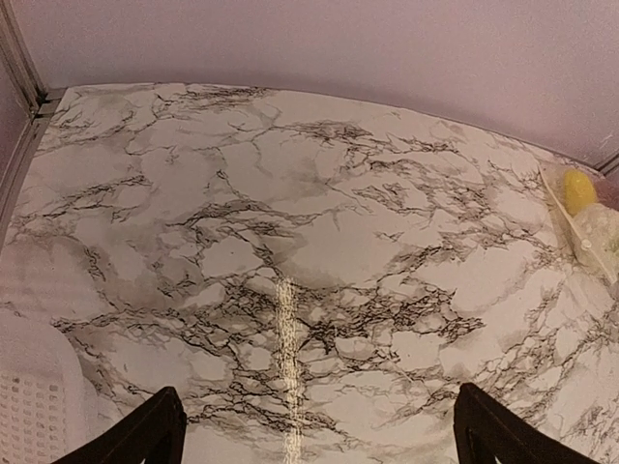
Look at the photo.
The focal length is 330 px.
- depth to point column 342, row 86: 0.431 m.
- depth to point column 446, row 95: 0.448 m.
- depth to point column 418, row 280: 0.339 m.
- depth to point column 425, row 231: 0.367 m.
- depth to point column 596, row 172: 0.577 m.
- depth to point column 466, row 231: 0.384 m.
